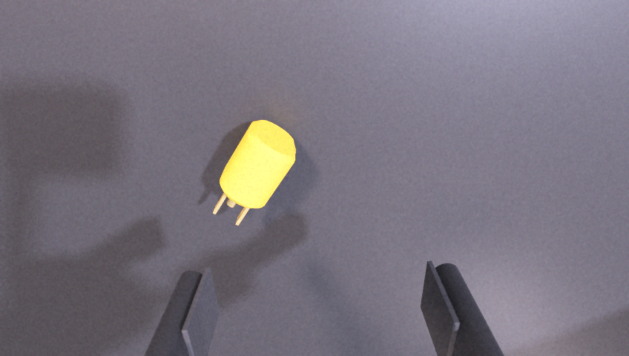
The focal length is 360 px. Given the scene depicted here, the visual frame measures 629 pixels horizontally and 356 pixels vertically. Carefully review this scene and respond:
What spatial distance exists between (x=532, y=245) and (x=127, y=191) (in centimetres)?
24.8

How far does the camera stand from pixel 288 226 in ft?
0.708

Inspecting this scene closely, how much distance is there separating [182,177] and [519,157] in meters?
0.188

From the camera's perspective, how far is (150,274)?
23.0 cm

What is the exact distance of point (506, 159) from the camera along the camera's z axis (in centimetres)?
20.0

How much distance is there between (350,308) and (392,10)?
0.188 m

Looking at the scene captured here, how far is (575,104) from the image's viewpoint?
186 millimetres

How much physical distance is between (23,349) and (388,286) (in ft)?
0.870

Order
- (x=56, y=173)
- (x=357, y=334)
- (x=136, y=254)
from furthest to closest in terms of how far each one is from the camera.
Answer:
(x=357, y=334)
(x=136, y=254)
(x=56, y=173)

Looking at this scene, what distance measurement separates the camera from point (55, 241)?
0.708 ft

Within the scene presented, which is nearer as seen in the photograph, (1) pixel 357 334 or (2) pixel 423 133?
(2) pixel 423 133

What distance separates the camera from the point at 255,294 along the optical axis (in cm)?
24.1

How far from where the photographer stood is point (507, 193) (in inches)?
8.26

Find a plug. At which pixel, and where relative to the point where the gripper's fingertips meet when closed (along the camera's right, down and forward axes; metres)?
(257, 167), offset (-0.027, -0.043, 0.032)

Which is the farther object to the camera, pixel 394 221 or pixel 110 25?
pixel 394 221

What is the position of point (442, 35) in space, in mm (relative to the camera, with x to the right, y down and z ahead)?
(60, -67, 168)

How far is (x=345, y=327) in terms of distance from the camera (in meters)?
0.258

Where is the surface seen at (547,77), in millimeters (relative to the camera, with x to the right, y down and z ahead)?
(116, -50, 179)
